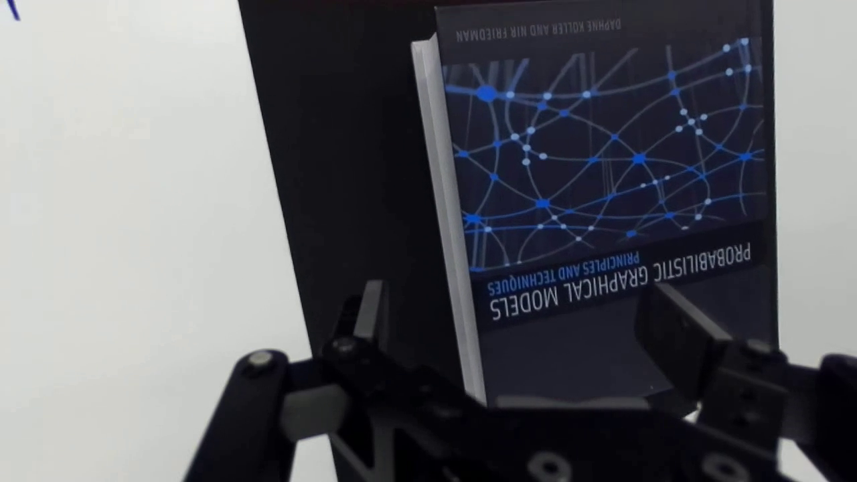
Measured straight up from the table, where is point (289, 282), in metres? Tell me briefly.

Relative to the table, the height of point (289, 282) is 0.000 metres.

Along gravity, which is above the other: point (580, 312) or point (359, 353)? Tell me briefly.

The one that's higher is point (359, 353).

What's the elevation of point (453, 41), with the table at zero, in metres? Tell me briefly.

Point (453, 41) is 0.050 metres above the table.

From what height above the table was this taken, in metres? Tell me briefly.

The lens's height over the table is 0.280 metres.

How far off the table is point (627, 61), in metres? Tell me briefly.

Point (627, 61) is 0.051 metres above the table.

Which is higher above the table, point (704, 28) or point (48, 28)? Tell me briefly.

The one that's higher is point (704, 28).

